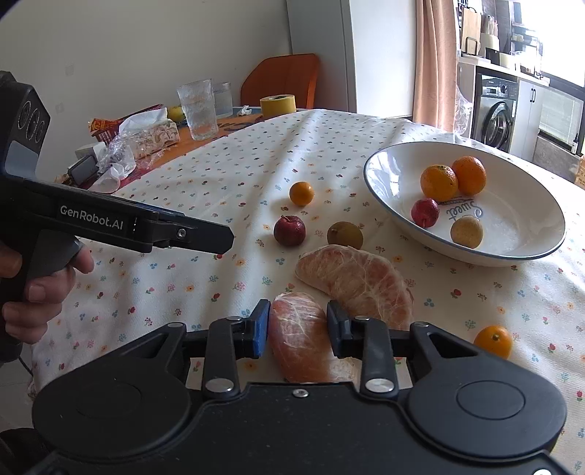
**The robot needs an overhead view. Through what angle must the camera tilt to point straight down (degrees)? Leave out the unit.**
51

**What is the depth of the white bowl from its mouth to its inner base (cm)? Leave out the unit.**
3

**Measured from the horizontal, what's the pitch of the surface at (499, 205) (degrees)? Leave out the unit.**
14

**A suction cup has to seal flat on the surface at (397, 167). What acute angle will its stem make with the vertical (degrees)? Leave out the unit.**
41

